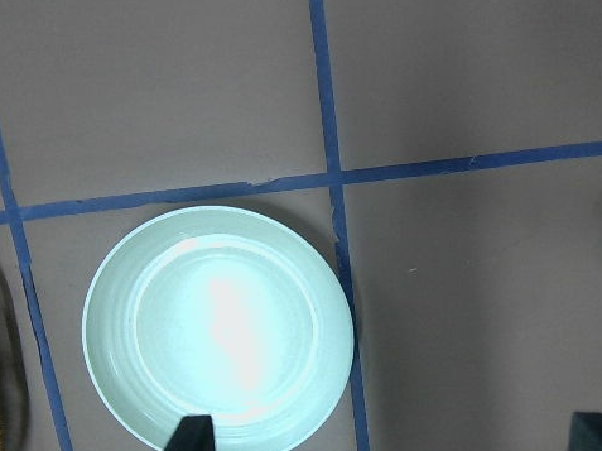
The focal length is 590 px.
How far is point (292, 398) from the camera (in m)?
0.454
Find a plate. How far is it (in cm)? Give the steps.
Position in the image: (216, 313)
Edges: (85, 299), (348, 368)
Size in the image = sqrt((348 - 85)^2 + (368 - 299)^2) = 272 px
Real size: about 19.6 cm
Depth = focal length * real size / size in the image = 590 * 19.6 / 272 = 42.5 cm
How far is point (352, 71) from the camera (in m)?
0.411
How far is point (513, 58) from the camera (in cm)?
40.8
